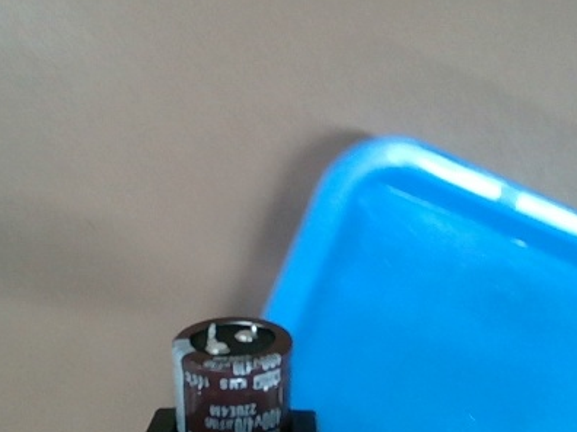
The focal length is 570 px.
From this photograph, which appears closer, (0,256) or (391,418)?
(0,256)

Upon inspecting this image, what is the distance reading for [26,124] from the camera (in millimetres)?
265

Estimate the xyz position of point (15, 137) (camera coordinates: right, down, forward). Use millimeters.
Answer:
(-130, -37, 265)

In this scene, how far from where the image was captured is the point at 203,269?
28.6cm

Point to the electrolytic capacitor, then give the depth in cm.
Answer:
(233, 425), 13.3 cm

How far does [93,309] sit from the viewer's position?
0.927 ft

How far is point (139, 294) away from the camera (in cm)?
28.4

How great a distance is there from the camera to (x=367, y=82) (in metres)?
0.281

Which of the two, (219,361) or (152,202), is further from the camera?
(152,202)

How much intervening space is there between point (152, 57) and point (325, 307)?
0.494 feet

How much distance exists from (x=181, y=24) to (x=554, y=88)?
0.188m

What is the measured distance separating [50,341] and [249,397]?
18.9 centimetres

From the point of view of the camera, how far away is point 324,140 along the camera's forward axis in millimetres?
283

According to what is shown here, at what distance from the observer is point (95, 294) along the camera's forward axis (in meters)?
0.281

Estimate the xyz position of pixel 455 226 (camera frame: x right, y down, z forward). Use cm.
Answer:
(8.6, 0.6, 29.6)

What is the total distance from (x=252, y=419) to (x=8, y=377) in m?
0.205

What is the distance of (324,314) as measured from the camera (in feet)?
0.966
